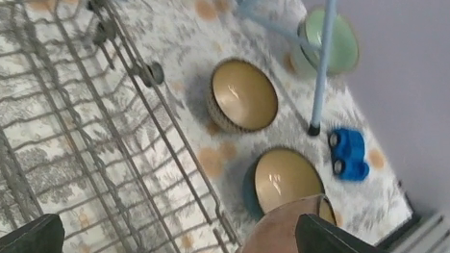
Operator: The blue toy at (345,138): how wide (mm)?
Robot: 56mm
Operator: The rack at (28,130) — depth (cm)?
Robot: 48.2cm
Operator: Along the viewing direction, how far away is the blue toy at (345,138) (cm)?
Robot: 69.6cm
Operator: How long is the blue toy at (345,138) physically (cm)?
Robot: 9.1cm
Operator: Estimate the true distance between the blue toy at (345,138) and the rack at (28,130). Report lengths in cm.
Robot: 50.0cm
